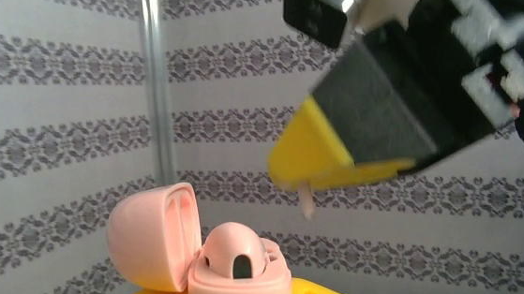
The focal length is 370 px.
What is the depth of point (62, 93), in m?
0.62
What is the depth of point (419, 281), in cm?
68.9
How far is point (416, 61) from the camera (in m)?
0.16
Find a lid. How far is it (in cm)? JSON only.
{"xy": [153, 236], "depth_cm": 6.8}
